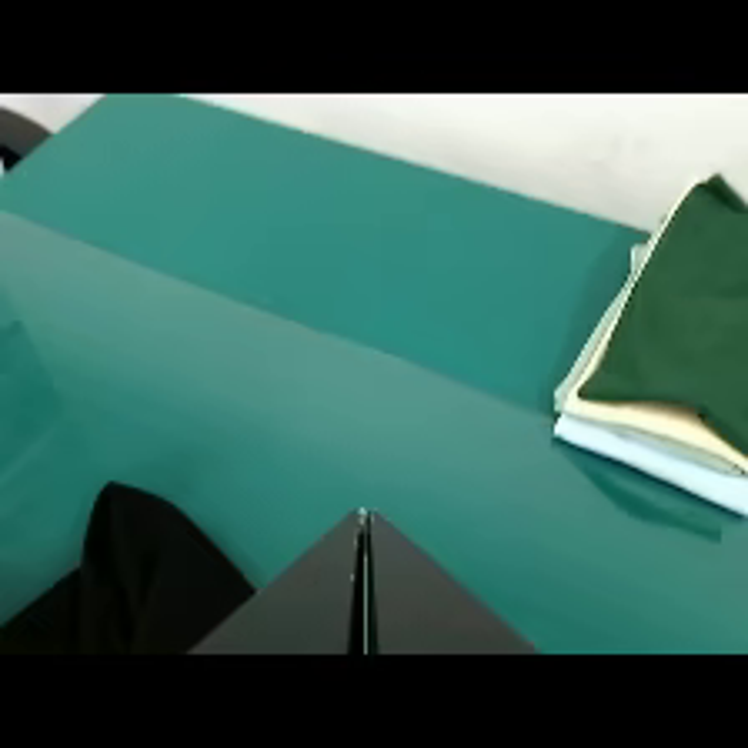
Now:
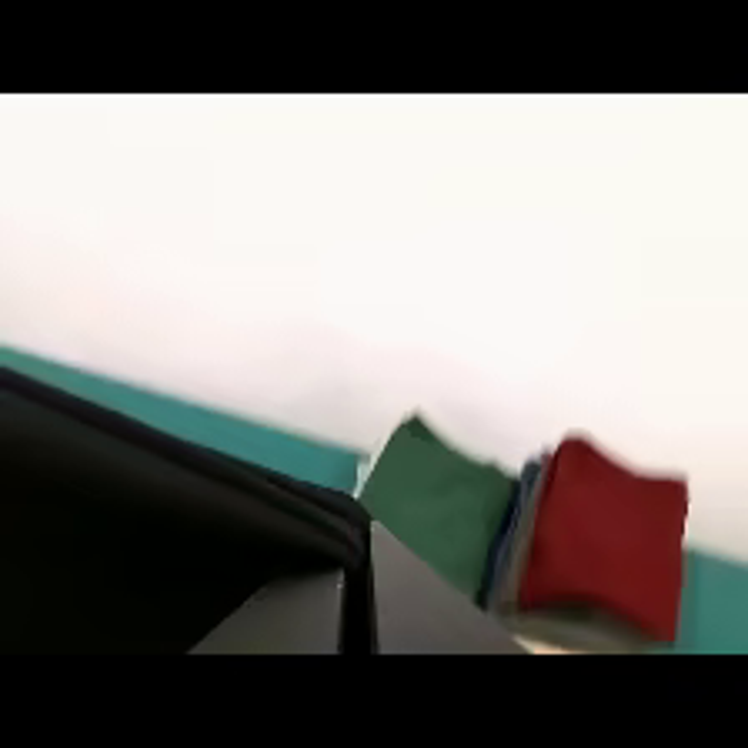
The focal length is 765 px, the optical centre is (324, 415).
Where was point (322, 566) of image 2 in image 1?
on the gripper
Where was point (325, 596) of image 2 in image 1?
on the gripper
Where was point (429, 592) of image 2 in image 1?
on the gripper
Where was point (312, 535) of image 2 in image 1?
moved
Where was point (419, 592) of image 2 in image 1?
on the gripper
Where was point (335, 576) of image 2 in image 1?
on the gripper
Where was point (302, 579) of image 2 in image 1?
on the gripper
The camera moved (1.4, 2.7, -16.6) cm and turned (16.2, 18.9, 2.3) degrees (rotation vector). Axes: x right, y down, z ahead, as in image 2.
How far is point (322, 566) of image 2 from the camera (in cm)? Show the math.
In image 1: it moves with the camera, so can't triangulate
Depth by eye ~ 13.3 cm
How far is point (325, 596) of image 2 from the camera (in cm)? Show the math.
In image 1: it moves with the camera, so can't triangulate
Depth by eye ~ 12.2 cm
